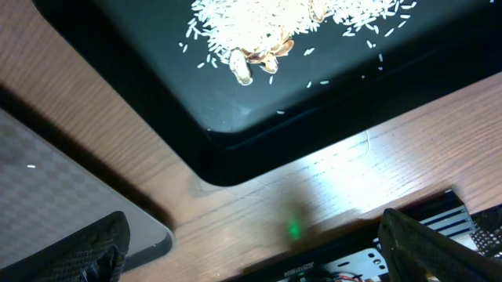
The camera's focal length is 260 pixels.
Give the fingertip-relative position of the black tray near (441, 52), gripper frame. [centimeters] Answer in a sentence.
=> The fingertips need to go 14.0 cm right, 5.3 cm up and 12.2 cm forward.
